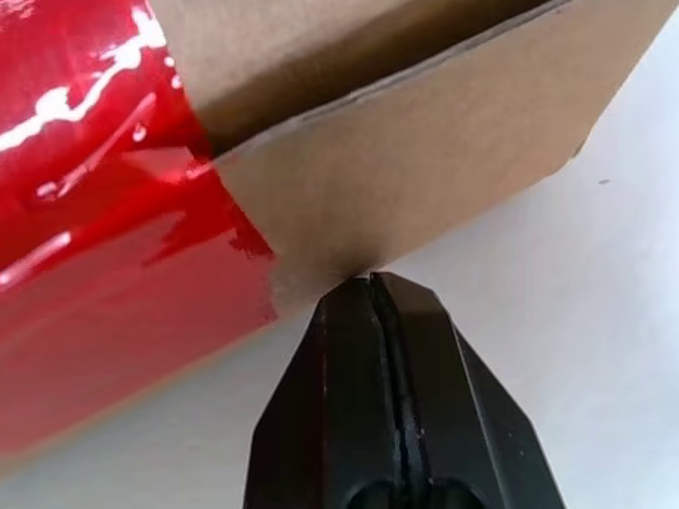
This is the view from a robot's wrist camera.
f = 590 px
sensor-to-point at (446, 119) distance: 6.4 cm
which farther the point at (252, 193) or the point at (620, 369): the point at (620, 369)
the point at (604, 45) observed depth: 6.7 cm
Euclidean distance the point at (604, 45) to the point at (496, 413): 4.4 cm
